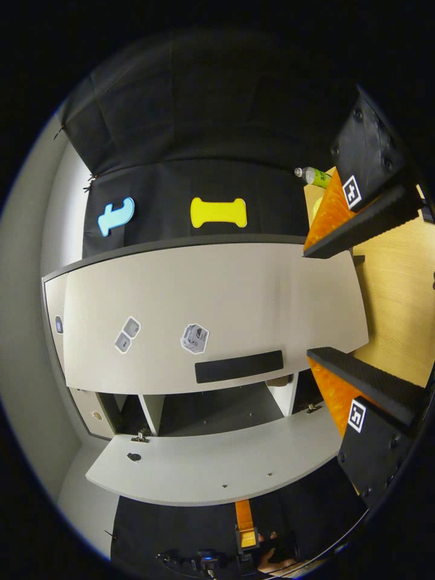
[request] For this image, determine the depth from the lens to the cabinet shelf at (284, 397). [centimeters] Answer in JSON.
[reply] {"answer_cm": 48.7}
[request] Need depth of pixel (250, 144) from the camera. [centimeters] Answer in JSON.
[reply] {"answer_cm": 78.3}
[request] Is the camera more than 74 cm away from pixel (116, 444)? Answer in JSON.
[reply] {"answer": false}
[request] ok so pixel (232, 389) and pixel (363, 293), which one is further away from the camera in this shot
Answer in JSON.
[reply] {"answer": "pixel (232, 389)"}
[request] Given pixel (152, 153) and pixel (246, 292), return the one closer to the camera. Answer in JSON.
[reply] {"answer": "pixel (246, 292)"}
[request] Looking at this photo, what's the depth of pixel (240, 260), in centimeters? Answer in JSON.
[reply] {"answer_cm": 30.8}
